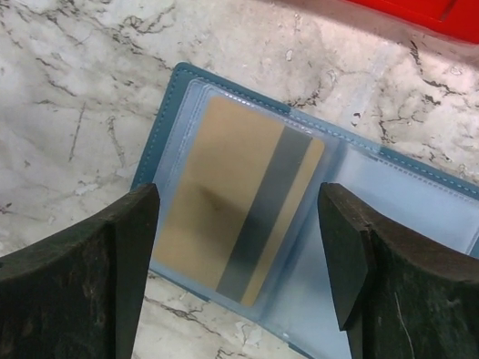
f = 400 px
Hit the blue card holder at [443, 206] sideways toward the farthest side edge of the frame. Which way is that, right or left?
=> left
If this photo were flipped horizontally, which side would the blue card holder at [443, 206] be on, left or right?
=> left
